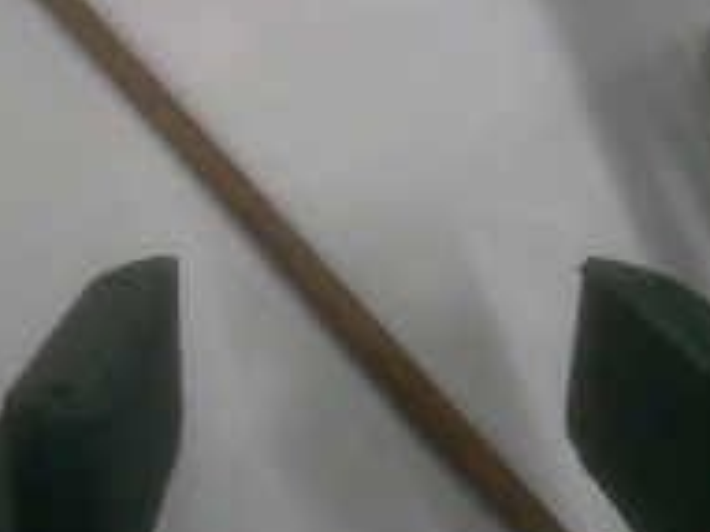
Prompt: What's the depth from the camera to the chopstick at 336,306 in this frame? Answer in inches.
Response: about 5.1 inches

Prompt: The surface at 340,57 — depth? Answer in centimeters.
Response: about 13.4 centimeters

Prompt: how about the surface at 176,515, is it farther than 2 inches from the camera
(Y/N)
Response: Y

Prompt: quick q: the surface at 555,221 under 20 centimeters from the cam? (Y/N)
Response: Y

